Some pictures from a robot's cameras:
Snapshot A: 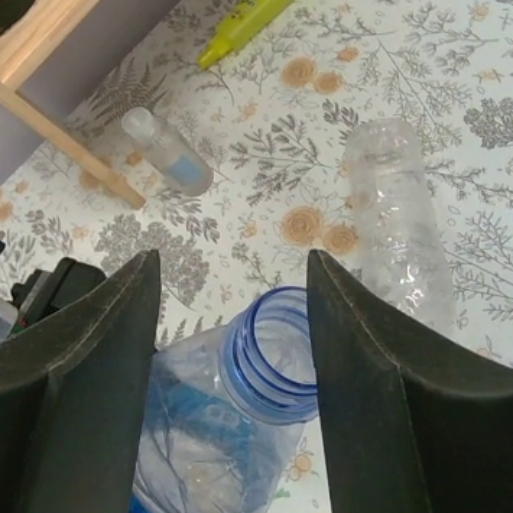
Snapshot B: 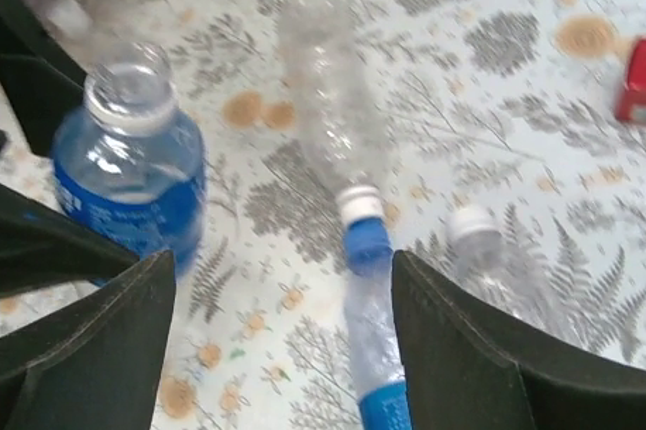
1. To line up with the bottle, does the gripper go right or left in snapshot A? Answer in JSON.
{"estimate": "left"}
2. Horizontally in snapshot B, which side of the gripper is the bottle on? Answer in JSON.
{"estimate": "left"}
